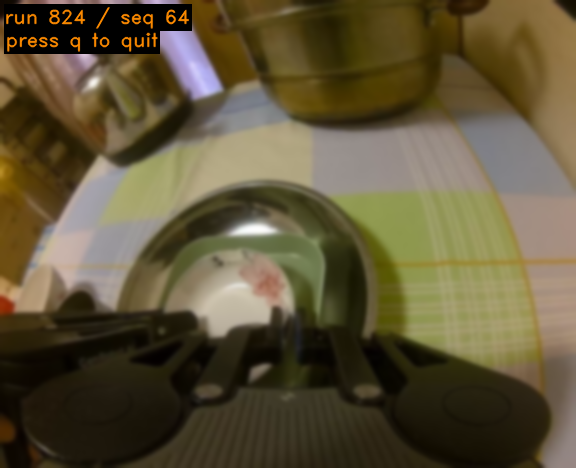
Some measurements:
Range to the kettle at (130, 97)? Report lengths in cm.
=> Depth: 31.8 centimeters.
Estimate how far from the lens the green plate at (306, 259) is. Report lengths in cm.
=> Around 19.4 centimeters.
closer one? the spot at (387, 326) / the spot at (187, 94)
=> The spot at (387, 326) is the nearer one.
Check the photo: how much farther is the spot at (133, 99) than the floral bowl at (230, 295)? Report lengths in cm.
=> I'd say 14.4 centimeters.
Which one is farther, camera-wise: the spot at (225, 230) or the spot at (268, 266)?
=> It would be the spot at (225, 230).
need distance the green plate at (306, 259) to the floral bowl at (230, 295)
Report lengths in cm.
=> About 6.0 centimeters.
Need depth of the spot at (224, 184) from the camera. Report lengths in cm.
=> It's roughly 29.9 centimeters from the lens.
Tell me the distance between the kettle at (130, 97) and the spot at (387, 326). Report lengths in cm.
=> About 44.5 centimeters.
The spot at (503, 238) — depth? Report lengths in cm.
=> That's 15.9 centimeters.
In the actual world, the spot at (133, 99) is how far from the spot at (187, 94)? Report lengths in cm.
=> They're about 13.8 centimeters apart.
